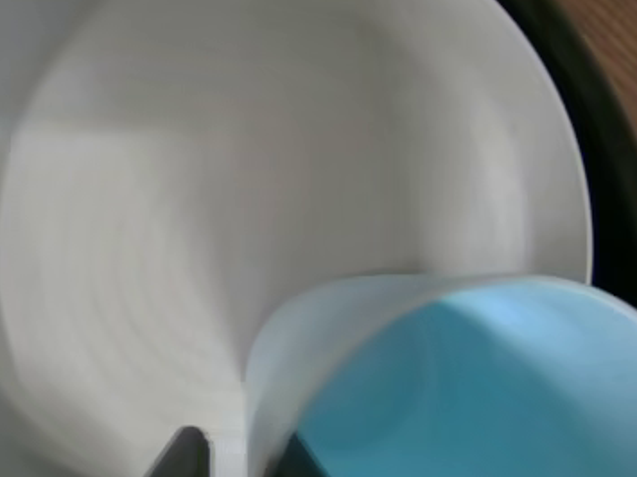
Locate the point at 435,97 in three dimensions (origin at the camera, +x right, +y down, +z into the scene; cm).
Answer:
(3.4, -4.2, 18.0)

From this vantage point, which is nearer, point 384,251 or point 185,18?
point 185,18

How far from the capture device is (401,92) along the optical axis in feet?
0.59

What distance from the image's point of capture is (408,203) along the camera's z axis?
182 millimetres

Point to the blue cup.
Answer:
(512,443)

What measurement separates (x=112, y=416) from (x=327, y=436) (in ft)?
0.20

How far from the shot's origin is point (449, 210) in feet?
0.60

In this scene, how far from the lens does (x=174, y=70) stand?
0.16 m

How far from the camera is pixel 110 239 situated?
6.20 inches

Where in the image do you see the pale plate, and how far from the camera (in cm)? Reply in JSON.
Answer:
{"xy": [205, 192], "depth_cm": 16.5}

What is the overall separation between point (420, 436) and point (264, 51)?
115 mm

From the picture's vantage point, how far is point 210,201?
0.543 ft

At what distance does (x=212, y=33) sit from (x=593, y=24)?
126 millimetres

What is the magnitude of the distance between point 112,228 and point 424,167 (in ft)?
0.31

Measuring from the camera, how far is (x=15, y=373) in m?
0.15

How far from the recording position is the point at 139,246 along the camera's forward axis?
160mm

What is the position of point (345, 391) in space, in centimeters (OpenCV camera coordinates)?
(0.7, 4.4, 16.8)

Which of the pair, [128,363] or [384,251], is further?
[384,251]
